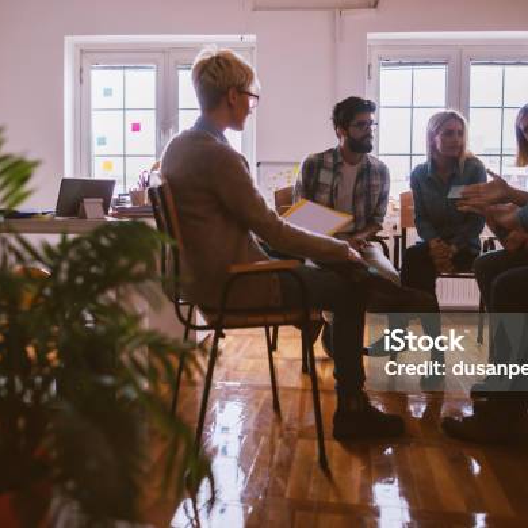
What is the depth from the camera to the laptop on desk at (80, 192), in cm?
265.8
